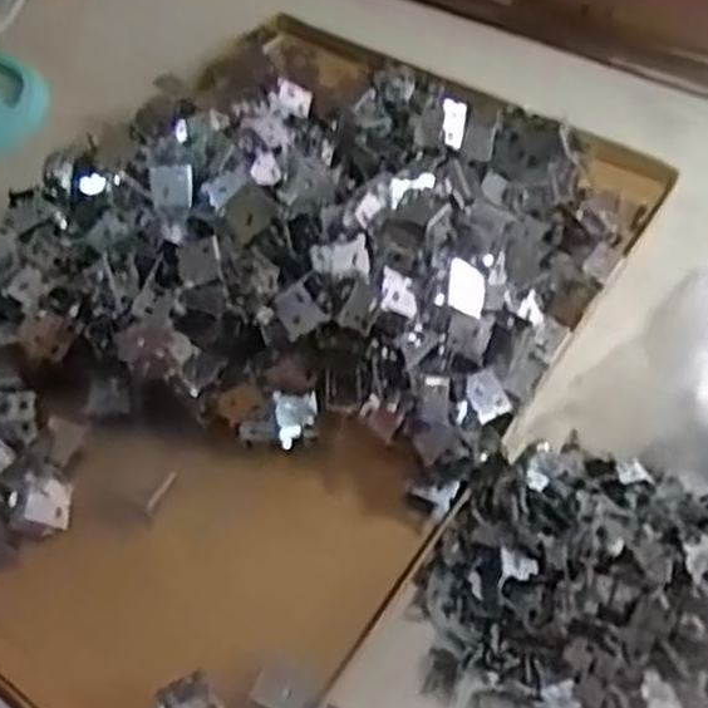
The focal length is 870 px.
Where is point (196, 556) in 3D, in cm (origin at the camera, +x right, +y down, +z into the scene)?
(-10.2, 13.1, 55.9)

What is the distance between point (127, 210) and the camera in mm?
626

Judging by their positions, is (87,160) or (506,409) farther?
(87,160)

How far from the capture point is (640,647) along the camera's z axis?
0.52 m

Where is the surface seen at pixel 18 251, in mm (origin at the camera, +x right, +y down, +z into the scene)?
(-257, -78, 647)

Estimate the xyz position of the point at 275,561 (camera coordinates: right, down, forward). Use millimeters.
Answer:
(-52, 135, 567)

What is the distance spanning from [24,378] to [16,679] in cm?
20.2

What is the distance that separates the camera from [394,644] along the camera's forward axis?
1.768ft

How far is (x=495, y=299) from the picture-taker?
1.963ft

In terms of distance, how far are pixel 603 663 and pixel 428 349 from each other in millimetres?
214

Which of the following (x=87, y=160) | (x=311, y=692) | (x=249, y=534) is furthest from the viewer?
(x=87, y=160)

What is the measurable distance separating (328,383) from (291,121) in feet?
0.86

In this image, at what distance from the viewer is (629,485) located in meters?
0.57

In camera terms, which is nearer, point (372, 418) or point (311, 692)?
point (311, 692)

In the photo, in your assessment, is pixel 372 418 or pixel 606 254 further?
pixel 606 254

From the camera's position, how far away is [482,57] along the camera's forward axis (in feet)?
3.51

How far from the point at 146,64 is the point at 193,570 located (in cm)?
77.9

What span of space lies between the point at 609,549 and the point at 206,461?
258 millimetres

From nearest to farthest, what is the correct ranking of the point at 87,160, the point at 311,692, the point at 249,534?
the point at 311,692 → the point at 249,534 → the point at 87,160

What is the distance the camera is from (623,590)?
53.1cm

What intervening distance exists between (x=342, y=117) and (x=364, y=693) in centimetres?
46.8

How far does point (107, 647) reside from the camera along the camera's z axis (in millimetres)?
523

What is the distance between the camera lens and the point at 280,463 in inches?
23.34
